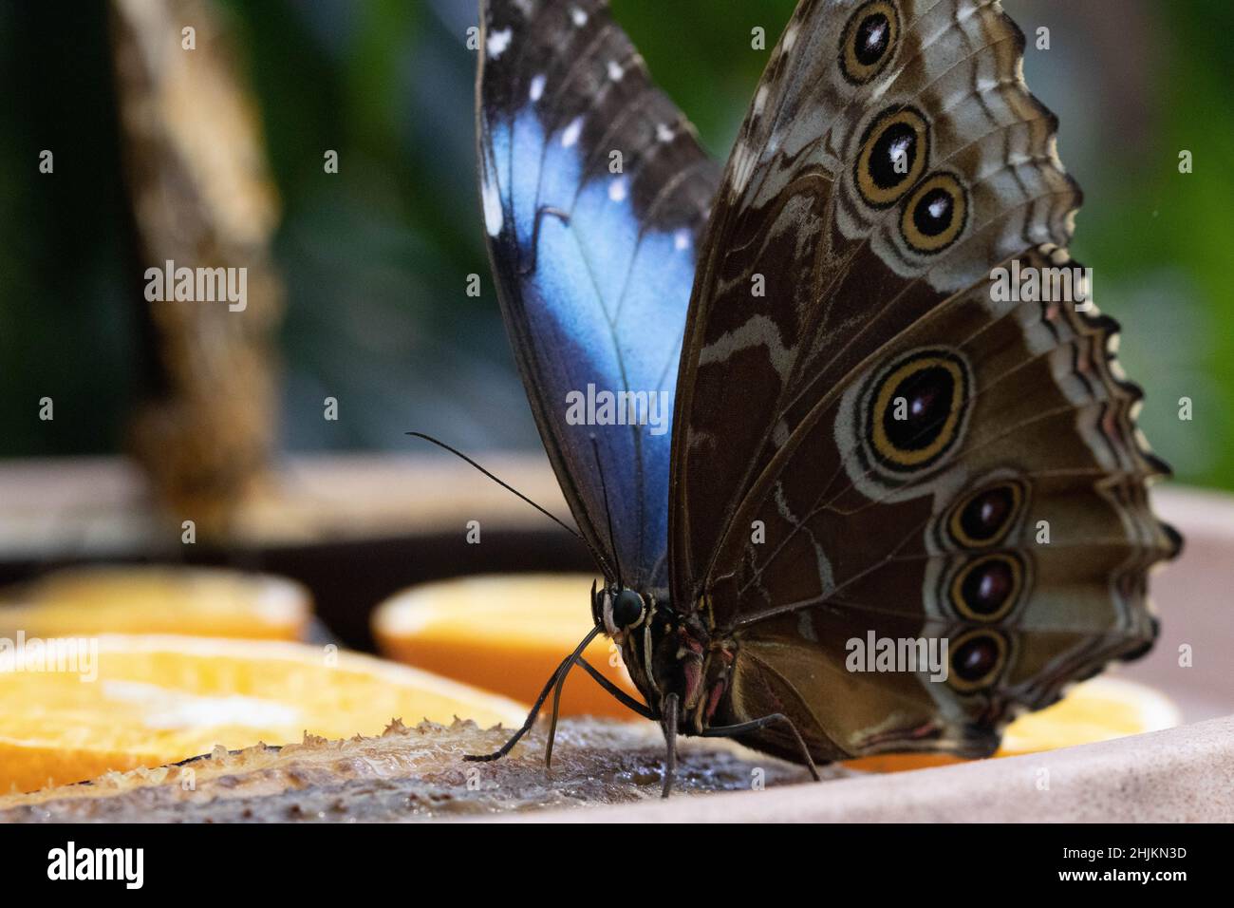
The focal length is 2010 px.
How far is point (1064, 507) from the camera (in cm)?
29.9
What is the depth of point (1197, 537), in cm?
41.2
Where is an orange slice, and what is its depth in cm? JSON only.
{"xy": [1064, 723], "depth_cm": 34.2}
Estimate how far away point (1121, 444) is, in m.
0.296
